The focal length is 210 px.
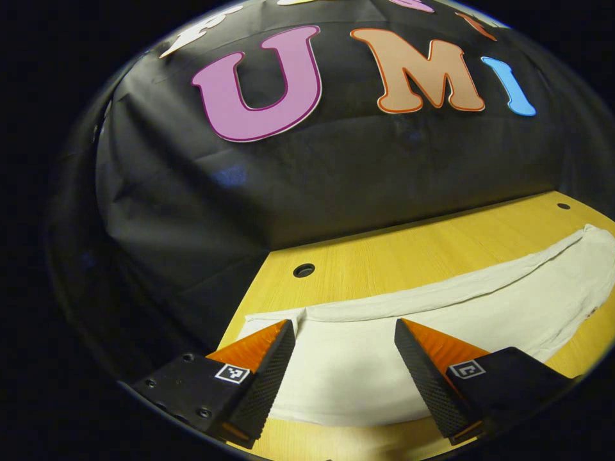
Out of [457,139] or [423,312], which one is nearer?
[423,312]

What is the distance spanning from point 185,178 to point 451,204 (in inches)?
27.84

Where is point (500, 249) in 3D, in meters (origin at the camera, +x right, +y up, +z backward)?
(0.384, -0.042, -0.275)

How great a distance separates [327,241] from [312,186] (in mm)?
190

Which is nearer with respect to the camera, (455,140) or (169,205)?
(455,140)

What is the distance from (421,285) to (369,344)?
5.95 inches

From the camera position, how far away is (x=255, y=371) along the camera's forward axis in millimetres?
75

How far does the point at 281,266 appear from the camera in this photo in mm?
529

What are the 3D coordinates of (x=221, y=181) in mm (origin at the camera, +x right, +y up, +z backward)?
(-215, 135, -464)

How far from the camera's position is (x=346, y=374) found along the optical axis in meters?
0.18

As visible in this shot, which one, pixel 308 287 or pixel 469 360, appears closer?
pixel 469 360

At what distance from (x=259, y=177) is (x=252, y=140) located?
101 millimetres

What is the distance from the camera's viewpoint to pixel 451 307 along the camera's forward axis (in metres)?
0.21

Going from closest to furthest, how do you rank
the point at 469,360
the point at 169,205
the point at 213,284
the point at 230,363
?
the point at 469,360 → the point at 230,363 → the point at 169,205 → the point at 213,284

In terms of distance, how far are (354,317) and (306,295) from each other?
13.0cm

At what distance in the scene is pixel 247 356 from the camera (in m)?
0.09

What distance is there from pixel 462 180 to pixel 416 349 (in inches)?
20.75

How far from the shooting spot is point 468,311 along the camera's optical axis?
19.0 centimetres

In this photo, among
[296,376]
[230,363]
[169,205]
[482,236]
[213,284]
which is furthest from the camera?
[213,284]

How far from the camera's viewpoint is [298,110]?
1.152ft

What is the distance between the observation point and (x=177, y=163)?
1.379 feet

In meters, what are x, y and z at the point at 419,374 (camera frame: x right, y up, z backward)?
(0.053, -0.086, -0.070)

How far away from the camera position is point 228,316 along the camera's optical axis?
2.078 feet
